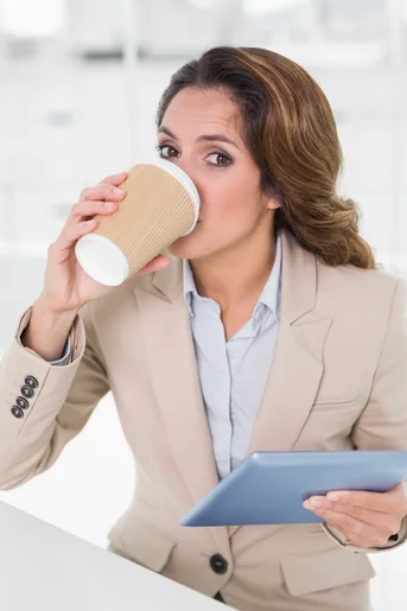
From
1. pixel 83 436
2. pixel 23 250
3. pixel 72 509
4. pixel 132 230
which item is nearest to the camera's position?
pixel 132 230

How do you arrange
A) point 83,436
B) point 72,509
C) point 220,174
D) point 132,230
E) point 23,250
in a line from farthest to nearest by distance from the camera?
point 23,250 > point 83,436 > point 72,509 > point 220,174 > point 132,230

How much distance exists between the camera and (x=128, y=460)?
3111 mm

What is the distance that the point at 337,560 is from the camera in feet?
4.29

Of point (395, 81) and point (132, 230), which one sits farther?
point (395, 81)

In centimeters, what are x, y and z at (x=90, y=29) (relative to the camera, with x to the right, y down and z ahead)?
(-52, -128, 364)

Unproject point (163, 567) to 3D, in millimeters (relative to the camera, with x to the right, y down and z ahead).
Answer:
(-69, 445, 1318)

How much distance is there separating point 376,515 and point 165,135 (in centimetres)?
66

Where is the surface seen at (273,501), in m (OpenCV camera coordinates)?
(0.09, 0.26, 1.02)

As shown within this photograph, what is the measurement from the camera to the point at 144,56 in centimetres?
347

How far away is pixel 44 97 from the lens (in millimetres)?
3917

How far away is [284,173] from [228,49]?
22cm

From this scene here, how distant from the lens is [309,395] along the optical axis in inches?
49.9

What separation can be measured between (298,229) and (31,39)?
2920 mm

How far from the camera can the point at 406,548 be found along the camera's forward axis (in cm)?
246

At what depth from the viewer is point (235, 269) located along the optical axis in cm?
135

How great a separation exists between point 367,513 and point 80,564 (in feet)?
1.31

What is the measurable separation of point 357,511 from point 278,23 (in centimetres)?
252

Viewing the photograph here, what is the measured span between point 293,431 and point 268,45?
2279mm

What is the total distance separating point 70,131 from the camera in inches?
153

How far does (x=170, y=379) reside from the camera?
1283 millimetres

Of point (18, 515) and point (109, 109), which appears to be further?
point (109, 109)

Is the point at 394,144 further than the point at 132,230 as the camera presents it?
Yes
